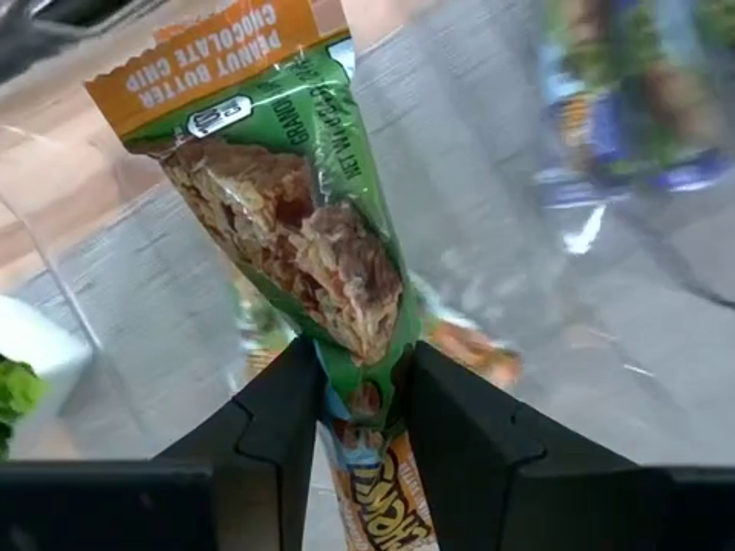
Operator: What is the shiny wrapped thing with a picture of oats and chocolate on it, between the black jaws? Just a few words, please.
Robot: A peanut butter chocolate chip granola bar
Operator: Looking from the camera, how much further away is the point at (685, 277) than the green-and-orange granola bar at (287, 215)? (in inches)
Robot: 7.4 inches
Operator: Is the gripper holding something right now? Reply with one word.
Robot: Yes
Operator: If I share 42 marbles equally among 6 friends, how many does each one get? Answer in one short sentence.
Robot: Each friend gets 7 marbles.
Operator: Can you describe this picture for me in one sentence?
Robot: A black gripper holds a green and orange wrapped chewy granola bar above a grey surface, with more wrapped packages blurred in the background.
